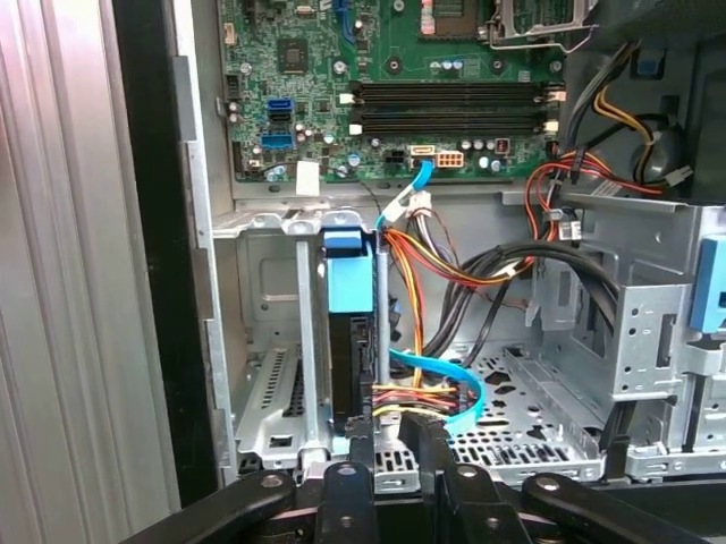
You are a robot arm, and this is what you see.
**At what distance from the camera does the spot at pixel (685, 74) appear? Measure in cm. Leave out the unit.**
34.8

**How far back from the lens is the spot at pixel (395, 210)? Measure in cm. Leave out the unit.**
29.4

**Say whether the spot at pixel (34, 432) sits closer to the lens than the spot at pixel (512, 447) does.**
Nope

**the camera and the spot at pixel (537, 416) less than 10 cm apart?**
Nope

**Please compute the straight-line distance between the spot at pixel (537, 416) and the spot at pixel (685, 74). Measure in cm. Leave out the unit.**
29.2

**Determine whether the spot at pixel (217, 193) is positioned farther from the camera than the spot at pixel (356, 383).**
Yep

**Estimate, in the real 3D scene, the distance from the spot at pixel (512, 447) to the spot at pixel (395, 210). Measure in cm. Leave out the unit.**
16.2

